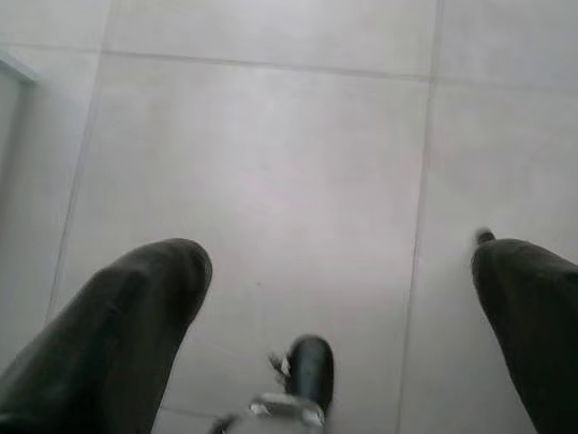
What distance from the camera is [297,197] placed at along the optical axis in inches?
27.69

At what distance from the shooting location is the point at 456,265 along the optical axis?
65.1cm

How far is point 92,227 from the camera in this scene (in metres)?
0.762

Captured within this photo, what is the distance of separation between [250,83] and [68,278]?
0.457 meters

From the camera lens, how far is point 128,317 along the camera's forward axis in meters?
0.067

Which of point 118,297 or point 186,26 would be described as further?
point 186,26

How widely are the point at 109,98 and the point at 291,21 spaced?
1.137ft

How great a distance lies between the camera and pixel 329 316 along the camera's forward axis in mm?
674

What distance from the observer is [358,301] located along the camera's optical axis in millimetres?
669

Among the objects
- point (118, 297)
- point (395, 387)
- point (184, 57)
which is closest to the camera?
point (118, 297)

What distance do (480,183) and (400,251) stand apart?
0.535ft

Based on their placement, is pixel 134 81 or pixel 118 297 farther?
pixel 134 81

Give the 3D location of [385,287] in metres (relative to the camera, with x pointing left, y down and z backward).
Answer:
(-0.149, 0.109, -0.664)

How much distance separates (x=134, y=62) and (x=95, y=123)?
0.128m

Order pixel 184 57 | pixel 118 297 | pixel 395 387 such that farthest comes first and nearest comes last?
pixel 184 57
pixel 395 387
pixel 118 297

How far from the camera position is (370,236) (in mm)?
677

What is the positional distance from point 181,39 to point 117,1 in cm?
15.3

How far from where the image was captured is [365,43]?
0.714m

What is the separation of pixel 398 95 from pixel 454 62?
104 millimetres

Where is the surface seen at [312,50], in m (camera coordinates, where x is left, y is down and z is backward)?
(-0.040, -0.279, -0.727)

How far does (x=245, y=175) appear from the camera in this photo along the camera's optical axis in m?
0.723

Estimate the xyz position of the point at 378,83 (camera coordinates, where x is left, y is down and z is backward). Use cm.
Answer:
(-14.6, -22.0, -70.4)
